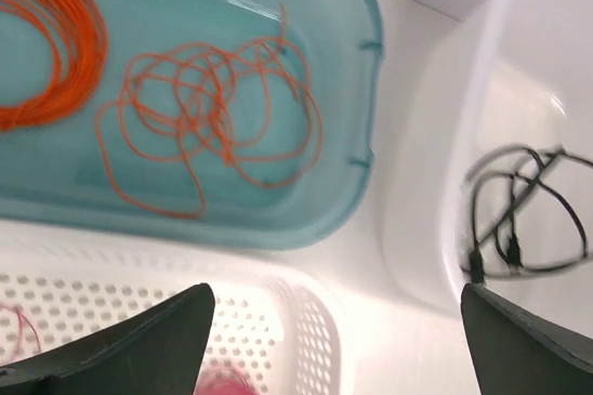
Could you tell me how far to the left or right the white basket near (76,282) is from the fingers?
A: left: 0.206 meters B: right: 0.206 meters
A
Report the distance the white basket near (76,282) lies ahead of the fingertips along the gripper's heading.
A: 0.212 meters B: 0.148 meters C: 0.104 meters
C
